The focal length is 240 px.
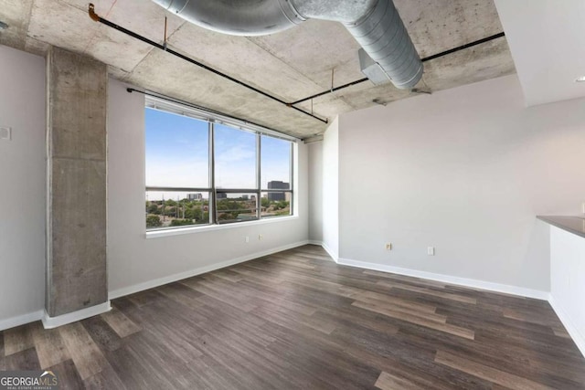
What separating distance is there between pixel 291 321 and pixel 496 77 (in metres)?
4.11

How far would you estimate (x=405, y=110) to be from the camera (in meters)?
3.94

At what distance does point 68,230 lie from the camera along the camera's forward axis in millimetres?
2535

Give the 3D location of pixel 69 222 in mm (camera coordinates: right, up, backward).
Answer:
(-2394, -295, -2549)

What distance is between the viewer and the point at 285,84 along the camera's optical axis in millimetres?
3336

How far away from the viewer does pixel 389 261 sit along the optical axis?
4086 millimetres

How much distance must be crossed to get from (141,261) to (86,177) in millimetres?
1351

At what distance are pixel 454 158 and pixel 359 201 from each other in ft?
5.29

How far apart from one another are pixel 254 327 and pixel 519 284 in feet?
11.3

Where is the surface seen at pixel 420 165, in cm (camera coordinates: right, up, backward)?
(205, 47, -382)

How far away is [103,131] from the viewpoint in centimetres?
277

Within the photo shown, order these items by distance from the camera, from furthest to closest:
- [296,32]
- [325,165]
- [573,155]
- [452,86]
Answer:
1. [325,165]
2. [452,86]
3. [573,155]
4. [296,32]

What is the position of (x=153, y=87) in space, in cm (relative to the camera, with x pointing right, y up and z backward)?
(-196, 152, -333)

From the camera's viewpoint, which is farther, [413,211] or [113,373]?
[413,211]

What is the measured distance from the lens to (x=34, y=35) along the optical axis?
7.50 ft

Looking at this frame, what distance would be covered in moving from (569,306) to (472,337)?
1.08m

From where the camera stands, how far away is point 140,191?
3377 mm

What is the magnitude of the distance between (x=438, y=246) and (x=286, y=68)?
3.38m

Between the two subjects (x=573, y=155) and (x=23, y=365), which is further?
(x=573, y=155)

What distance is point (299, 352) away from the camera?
2021 millimetres

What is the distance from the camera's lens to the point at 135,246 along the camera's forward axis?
3311 mm

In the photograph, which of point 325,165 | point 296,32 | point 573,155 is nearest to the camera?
point 296,32

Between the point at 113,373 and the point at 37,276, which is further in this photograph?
the point at 37,276
